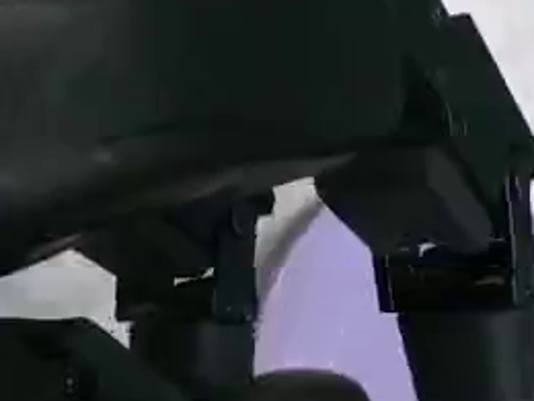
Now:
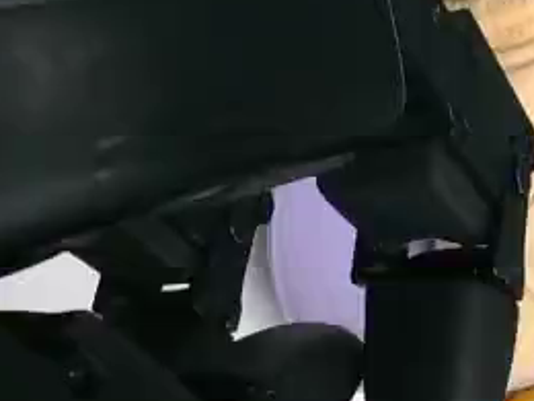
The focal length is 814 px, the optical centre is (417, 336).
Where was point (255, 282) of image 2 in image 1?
out of view
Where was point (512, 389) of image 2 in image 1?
out of view
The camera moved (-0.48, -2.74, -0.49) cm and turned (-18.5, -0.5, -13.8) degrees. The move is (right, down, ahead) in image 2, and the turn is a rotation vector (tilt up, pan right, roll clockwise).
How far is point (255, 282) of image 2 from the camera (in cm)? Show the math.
Same point in image 1: out of view, so can't triangulate
Estimated depth ≈ 33.3 cm
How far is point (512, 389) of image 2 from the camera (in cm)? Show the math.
Same point in image 1: out of view, so can't triangulate
Estimated depth ≈ 47.8 cm
